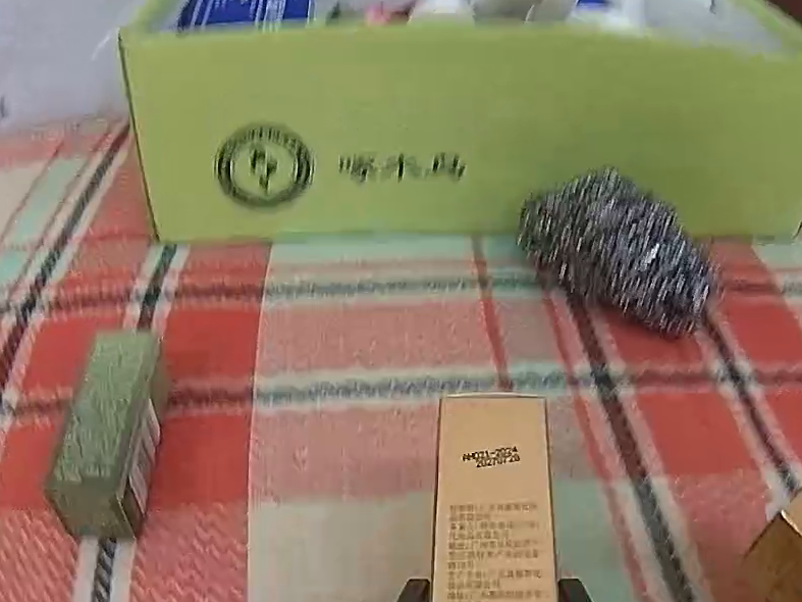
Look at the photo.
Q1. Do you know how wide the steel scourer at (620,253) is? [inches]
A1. Approx. 1.8in.

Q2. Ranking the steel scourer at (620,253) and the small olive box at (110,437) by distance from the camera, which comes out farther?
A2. The steel scourer.

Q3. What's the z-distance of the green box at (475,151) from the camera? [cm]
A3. Approx. 26.7cm.

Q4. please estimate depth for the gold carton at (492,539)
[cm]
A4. Approx. 14.0cm.

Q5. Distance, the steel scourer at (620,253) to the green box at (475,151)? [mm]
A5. Approx. 67mm.

